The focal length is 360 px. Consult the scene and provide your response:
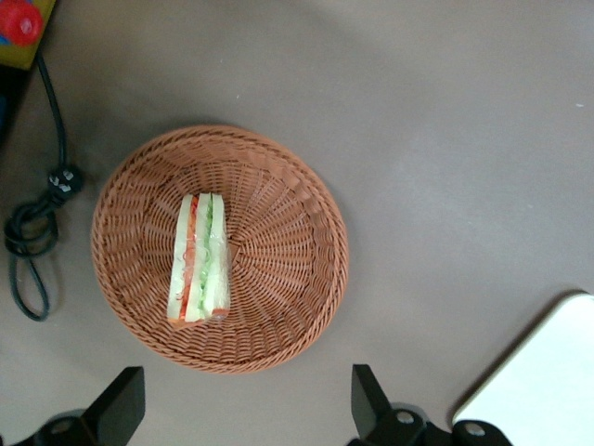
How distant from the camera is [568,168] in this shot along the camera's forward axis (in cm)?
41.8

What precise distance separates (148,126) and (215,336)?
0.898ft

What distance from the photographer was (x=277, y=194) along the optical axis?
1.392 feet

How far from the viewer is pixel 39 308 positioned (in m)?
0.491

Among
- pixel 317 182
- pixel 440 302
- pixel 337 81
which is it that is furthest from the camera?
pixel 440 302

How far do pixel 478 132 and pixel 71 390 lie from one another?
649mm

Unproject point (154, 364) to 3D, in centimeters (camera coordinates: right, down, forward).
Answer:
(-20.4, 19.3, 50.4)

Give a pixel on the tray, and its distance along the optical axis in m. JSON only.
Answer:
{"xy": [543, 391], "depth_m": 0.484}

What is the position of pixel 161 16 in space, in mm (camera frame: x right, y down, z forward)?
(-153, -235, 397)

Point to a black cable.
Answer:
[29, 241]

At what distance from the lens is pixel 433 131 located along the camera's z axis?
414 mm

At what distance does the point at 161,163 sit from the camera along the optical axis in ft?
1.316

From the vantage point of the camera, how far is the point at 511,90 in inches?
15.76

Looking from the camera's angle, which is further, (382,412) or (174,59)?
(174,59)

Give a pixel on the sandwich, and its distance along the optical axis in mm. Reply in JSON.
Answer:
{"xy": [198, 258], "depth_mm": 373}

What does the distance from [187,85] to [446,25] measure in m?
0.296

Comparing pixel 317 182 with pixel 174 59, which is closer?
pixel 317 182

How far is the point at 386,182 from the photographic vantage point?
43.0cm

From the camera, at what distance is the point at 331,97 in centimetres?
41.0

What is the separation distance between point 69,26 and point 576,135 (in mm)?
589

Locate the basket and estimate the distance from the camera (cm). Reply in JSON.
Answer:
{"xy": [278, 241], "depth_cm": 43.4}
